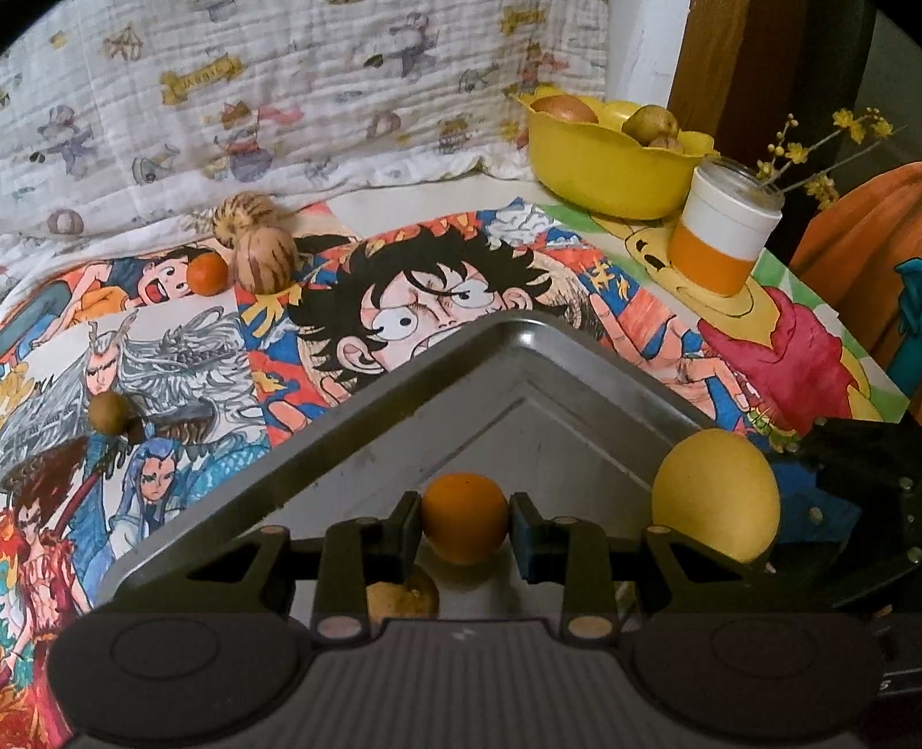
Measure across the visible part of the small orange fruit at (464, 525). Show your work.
True span ≈ 3.3 cm
Endpoints: (464, 473), (464, 564)
Apparent span = 564 - 473 = 91 px
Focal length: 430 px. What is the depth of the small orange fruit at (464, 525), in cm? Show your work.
Distance from the camera = focal length × true span / apparent span = 430 × 3.3 / 91 = 15.6 cm
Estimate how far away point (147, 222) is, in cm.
27.3
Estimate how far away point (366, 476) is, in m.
0.193
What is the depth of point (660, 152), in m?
0.285
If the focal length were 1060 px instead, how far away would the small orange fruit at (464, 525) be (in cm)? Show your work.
Distance from the camera = focal length × true span / apparent span = 1060 × 3.3 / 91 = 38.4 cm
